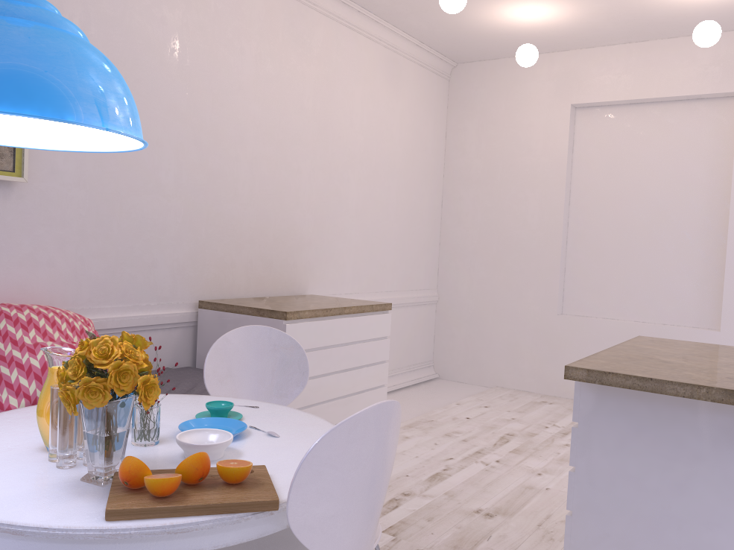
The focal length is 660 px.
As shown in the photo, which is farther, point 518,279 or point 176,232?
point 518,279

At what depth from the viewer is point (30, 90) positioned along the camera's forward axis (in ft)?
4.16

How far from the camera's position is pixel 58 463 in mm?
1577

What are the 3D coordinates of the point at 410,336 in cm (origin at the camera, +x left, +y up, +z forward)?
(-39, -55, 590)

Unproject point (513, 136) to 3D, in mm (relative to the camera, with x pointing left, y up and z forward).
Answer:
(-1295, 1220, 5840)

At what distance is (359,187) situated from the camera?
5076mm

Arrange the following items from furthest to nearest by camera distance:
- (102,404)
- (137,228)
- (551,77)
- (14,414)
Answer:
(551,77) > (137,228) > (14,414) > (102,404)

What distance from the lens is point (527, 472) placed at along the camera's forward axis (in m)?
3.65

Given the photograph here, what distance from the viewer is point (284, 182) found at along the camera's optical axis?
14.3ft

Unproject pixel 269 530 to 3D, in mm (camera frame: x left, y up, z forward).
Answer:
(215, -562, 1453)

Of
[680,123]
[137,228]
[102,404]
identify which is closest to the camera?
[102,404]

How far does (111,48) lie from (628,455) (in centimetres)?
290

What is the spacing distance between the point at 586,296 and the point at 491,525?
10.4ft

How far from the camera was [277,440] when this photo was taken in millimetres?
1899

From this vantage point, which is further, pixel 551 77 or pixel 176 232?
pixel 551 77

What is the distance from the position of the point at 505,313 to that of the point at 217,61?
3.36 meters

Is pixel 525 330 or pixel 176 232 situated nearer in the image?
pixel 176 232

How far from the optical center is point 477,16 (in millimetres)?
4888

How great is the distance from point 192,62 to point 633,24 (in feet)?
10.6

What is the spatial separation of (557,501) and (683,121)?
343cm

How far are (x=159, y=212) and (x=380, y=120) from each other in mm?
2295

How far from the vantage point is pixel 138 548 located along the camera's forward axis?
1.31m

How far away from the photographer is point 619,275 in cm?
549
